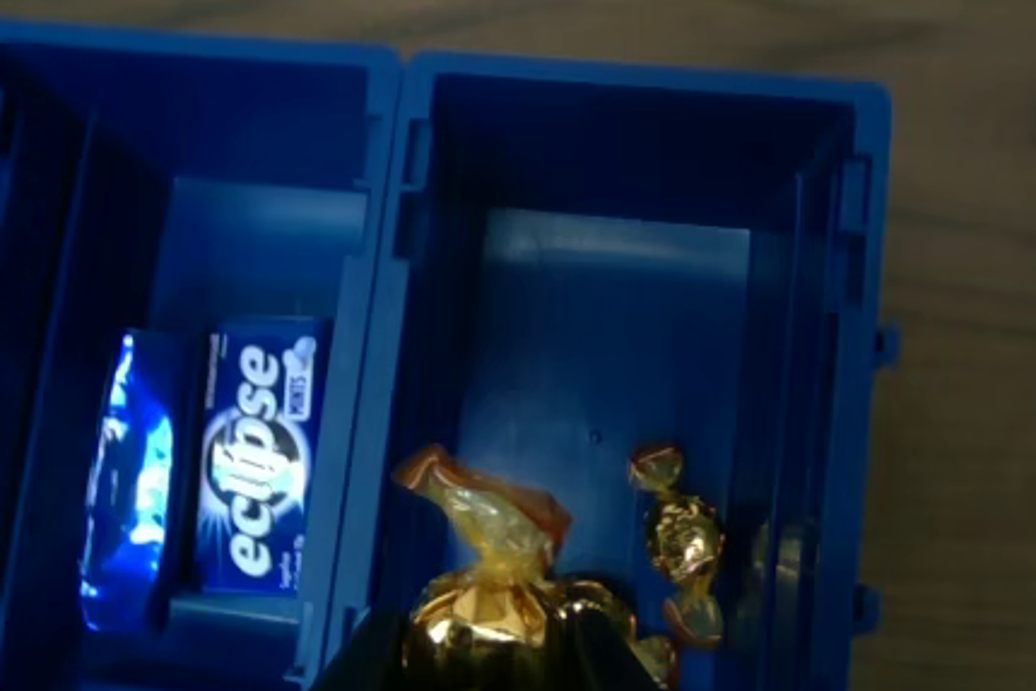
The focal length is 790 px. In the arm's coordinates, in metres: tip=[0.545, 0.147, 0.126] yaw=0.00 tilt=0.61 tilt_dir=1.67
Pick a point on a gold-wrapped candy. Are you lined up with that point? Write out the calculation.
Gold-wrapped candy: pixel (487, 610)
Going straight down, the gripper lands at: (504, 610)
Error right in the picture ≈ -0.001 m
Error up in the picture ≈ 0.002 m
Picture right, in the arm's axes = (cos(yaw), sin(yaw)) = (cos(0.00), sin(0.00)) = (1.000, 0.000)
Picture up, in the arm's axes = (-sin(yaw), cos(yaw)) = (0.000, 1.000)
Move = error right * picture right + error up * picture up = -0.001 * (1.000, 0.000) + 0.002 * (0.000, 1.000) = (-0.001, 0.002) m
New position = tip + move = (0.545, 0.147) + (-0.001, 0.002) = (0.544, 0.149) m
Length of the move = sqrt((-0.001)^2 + 0.002^2) = 0.002 m
Lined up (within 0.02 m)? 0.002 < 0.02, so yes
